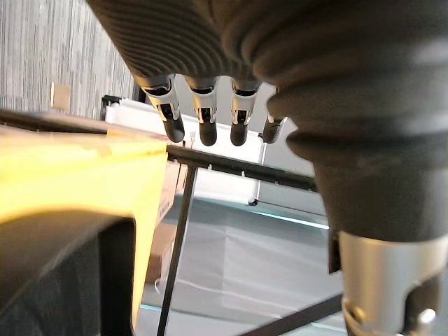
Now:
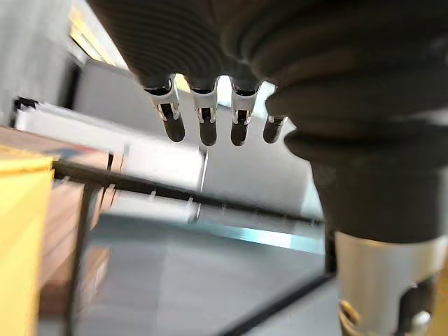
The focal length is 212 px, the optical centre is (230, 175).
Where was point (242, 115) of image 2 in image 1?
on the gripper
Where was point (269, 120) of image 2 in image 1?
on the gripper
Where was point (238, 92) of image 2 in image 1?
on the gripper
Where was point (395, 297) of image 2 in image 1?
on the gripper
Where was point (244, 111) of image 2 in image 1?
on the gripper
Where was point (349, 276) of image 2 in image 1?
on the gripper
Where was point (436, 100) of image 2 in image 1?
on the gripper
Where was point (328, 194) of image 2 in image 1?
on the gripper
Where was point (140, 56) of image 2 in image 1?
on the gripper
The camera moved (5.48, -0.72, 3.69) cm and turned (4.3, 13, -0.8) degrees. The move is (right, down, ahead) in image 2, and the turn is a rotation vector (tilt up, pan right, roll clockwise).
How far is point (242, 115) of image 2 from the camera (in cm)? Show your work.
Match in image 1: it moves with the camera, so can't triangulate
Estimated depth: about 16.4 cm
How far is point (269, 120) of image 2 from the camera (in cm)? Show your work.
Match in image 1: it moves with the camera, so can't triangulate
Estimated depth: about 16.8 cm
